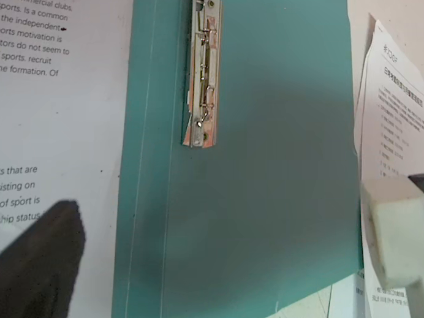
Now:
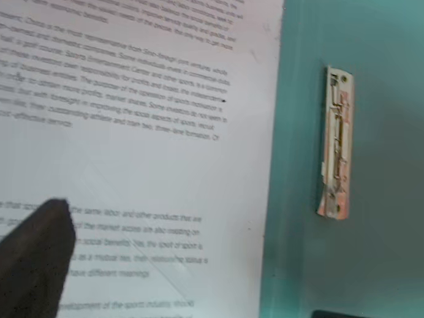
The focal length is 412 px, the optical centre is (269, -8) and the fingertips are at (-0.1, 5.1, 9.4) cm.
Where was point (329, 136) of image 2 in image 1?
[194, 63]
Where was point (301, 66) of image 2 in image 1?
out of view
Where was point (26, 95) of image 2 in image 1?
out of view
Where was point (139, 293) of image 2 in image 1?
out of view
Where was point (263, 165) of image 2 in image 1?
[117, 100]
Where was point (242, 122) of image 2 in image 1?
[89, 54]
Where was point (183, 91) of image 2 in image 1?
[4, 18]
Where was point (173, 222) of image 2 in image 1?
out of view
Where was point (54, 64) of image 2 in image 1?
out of view
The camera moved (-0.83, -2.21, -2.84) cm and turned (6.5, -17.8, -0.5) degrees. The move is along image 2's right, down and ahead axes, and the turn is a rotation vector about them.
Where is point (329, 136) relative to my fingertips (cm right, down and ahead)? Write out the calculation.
Match in image 1: (194, 63)
Lens distortion: small, but non-square pixels can throw off triangulation
Estimated depth ≈ 29.9 cm
Right of the camera ≈ 4.3 cm
Down from the camera ≈ 9.8 cm
Offset = (right, down, depth) - fingertips = (4.3, 9.8, 29.9) - (-0.1, 5.1, 9.4) = (4.4, 4.7, 20.5) cm
Between the fingers? no
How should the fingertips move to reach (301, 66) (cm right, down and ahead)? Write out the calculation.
Match in image 1: out of view, so can't triangulate
Estimated depth ≈ 31.0 cm
Right of the camera ≈ 2.4 cm
Down from the camera ≈ 5.2 cm
Offset = (right, down, depth) - fingertips = (2.4, 5.2, 31.0) - (-0.1, 5.1, 9.4) = (2.5, 0.1, 21.6) cm
Between the fingers? no
